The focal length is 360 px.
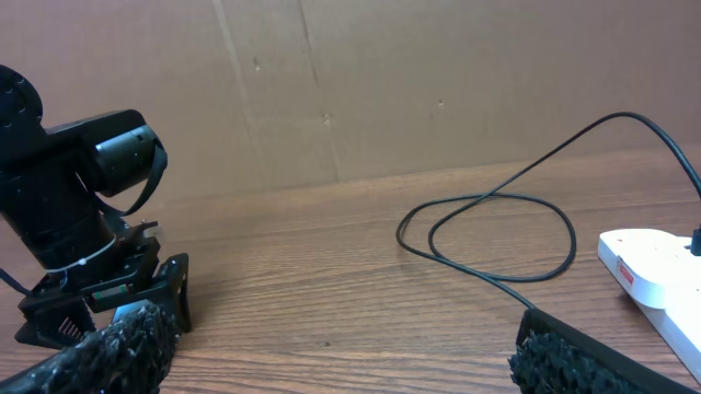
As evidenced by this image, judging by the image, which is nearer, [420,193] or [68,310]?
[68,310]

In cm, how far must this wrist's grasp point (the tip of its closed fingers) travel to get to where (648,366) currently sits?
27.4

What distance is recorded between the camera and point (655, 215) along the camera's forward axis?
1.274 ft

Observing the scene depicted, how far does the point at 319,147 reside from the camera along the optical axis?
64.3 centimetres

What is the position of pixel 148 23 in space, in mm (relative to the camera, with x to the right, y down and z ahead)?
(-342, -296, 606)

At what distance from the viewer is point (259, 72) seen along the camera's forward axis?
1.987 feet

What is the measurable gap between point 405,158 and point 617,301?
37.8 centimetres

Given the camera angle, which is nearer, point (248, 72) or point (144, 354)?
point (144, 354)

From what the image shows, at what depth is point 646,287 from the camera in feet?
0.85

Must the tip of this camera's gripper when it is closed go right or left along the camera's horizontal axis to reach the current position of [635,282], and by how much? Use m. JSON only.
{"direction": "right", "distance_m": 0.221}

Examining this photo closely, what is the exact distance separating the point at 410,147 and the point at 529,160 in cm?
19.3

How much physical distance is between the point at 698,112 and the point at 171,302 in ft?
2.39

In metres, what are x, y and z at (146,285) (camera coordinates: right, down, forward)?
(-0.184, 0.082, 0.322)

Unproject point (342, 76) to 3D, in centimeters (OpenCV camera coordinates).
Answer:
(-0.8, -19.5, 58.2)

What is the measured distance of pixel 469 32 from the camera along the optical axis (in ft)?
1.70

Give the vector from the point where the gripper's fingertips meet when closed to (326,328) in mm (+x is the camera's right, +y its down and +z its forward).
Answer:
(-19, 94, 246)

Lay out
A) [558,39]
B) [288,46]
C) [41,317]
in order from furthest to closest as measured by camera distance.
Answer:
[288,46]
[558,39]
[41,317]

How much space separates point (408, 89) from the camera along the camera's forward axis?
57.1cm

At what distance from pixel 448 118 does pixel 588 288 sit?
33.8 cm

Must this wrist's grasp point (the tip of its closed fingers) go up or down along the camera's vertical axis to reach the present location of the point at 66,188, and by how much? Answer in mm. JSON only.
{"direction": "up", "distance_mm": 40}

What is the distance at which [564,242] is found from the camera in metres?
0.38

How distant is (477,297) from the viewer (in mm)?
338

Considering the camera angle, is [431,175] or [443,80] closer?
[443,80]

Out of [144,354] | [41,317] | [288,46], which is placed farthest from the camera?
[288,46]

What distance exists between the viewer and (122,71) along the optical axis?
652 mm

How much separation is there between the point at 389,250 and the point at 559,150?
0.34 metres

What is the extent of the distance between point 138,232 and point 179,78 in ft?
1.21
